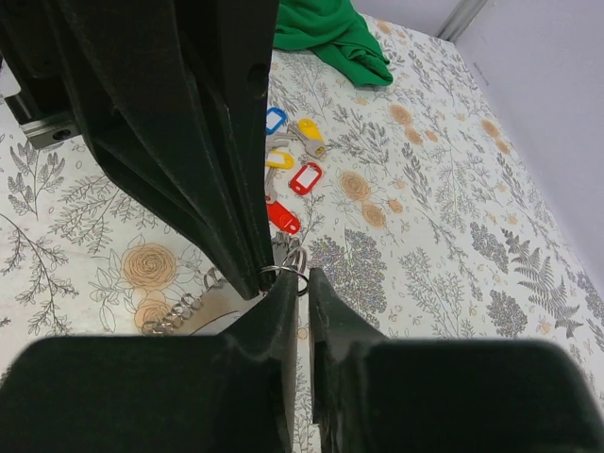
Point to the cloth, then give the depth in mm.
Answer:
[326, 28], 491 mm

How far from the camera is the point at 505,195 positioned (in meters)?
0.54

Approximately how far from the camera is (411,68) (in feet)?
2.03

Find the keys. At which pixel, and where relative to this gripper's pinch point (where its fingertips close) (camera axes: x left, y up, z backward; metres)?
(314,147), offset (-0.011, 0.113, -0.272)

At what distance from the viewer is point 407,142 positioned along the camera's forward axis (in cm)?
50.8

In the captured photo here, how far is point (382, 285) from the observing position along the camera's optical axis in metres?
0.37

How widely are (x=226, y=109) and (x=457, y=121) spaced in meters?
0.57

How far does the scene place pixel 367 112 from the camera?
0.50 m

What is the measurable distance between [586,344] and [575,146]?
0.30 metres

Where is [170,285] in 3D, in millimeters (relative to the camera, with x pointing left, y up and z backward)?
(105, -42, -286)

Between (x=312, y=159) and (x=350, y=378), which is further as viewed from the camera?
(x=312, y=159)

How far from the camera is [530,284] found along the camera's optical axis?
46.8 centimetres

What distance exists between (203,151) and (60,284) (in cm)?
21.4

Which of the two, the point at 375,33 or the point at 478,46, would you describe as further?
the point at 478,46

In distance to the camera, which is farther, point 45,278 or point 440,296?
point 440,296

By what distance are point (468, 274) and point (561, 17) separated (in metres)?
0.48

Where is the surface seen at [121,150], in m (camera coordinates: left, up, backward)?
(0.060, 0.026, -0.120)

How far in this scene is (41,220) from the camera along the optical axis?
270 millimetres

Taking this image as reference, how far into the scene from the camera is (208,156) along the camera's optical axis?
10.9 centimetres
